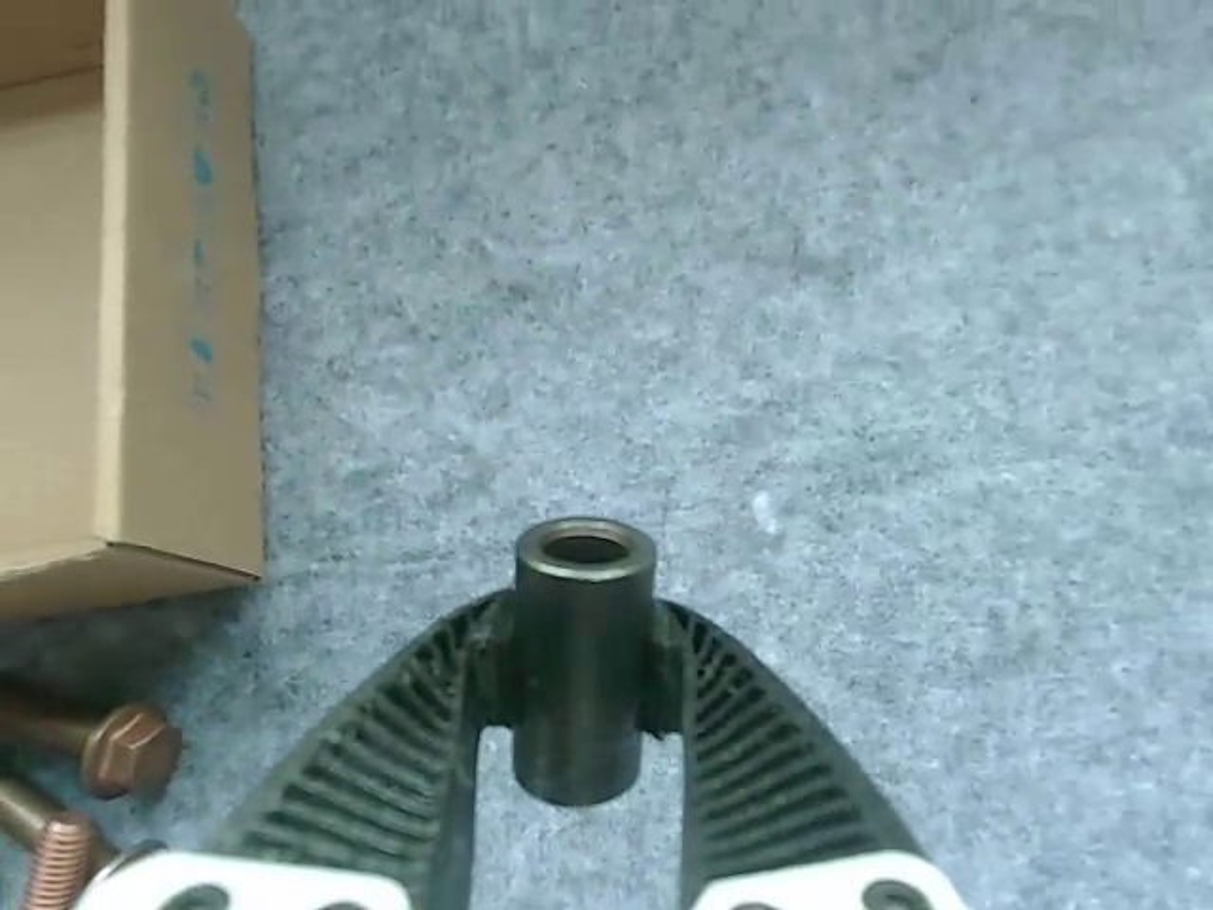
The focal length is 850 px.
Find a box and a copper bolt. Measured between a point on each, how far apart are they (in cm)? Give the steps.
Box: at (127, 213), depth ≈ 16.2 cm
Copper bolt: at (61, 861), depth ≈ 17.1 cm
Difference across the image ≈ 12.9 cm
Depth difference = 17.1 − 16.2 = 0.9 cm
Straight-line distance = √(difference across the image² + depth difference²) = √(12.9² + 0.9²) = 12.9 cm
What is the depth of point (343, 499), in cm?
19.8
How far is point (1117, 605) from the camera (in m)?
0.176
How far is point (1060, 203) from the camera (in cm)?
20.0
